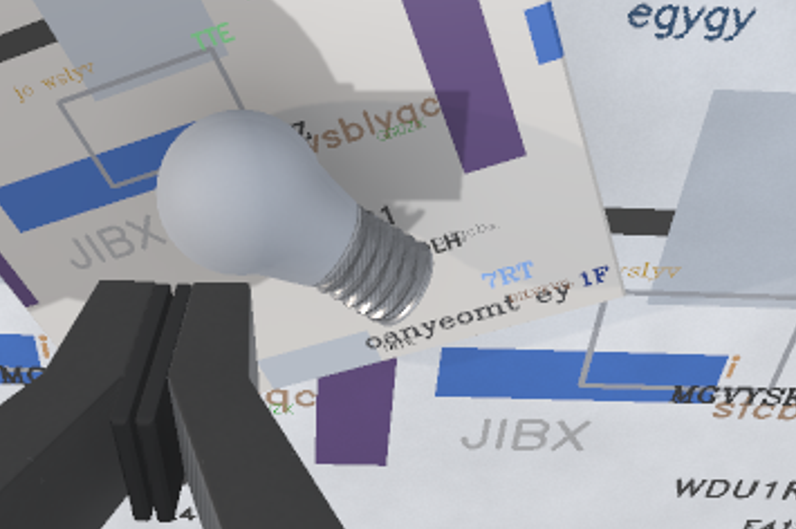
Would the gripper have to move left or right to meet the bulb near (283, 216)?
right

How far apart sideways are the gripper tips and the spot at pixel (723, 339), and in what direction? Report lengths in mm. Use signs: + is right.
120

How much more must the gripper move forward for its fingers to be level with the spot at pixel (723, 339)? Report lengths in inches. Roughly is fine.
3

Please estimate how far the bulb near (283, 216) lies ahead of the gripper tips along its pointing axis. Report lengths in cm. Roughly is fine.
2

